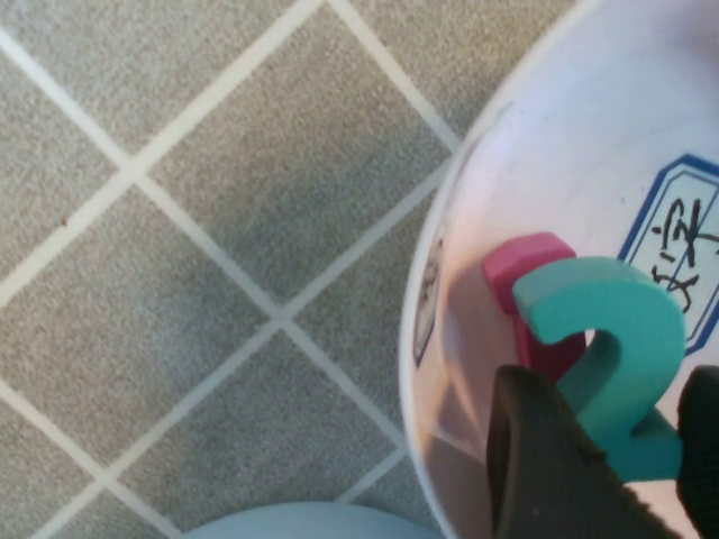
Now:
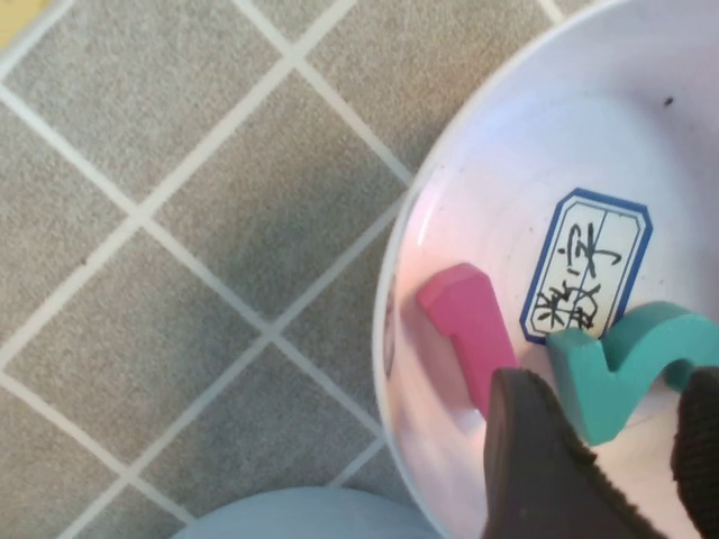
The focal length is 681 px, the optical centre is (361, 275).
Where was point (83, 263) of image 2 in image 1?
[63, 224]
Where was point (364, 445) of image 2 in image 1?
[382, 455]
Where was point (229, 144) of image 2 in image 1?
[244, 89]
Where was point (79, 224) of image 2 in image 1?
[60, 176]
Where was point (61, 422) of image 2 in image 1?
[28, 412]
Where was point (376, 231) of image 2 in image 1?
[412, 204]
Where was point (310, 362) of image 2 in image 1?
[326, 354]
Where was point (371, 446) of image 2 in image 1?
[390, 456]
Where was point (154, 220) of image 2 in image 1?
[150, 177]
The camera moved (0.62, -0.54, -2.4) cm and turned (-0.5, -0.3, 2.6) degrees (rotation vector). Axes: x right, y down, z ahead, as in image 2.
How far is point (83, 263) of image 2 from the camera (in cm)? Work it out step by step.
Match in image 1: (63, 224)
Lens distortion: small
With the camera's turn undone = (63, 224) rotated by (0.5, 0.3, -2.6) degrees = (65, 232)
Shift in y = 232 − 263 = -31 px
Pixels from centre = 232 − 275 = -43 px
Depth = (focal length × move down − pixels from centre × move ahead) ÷ shift = (681 × (-0.54) − (-43) × (-2.4)) ÷ (-31) = (-367.74 − 103.2) ÷ (-31) = -470.94 ÷ (-31) = 15.2 cm
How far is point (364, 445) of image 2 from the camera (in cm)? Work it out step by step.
Match in image 1: (382, 455)
Lens distortion: small
With the camera's turn undone = (382, 455) rotated by (0.5, 0.3, -2.6) degrees = (394, 447)
Shift in x = 394 − 364 = 30 px
Pixels from centre = 394 − 361 = 33 px
Depth = (focal length × move right − pixels from centre × move ahead) ÷ shift = (681 × 0.62 − 33 × (-2.4)) ÷ 30 = (422.22 − (-79.2)) ÷ 30 = 501.42 ÷ 30 = 16.7 cm
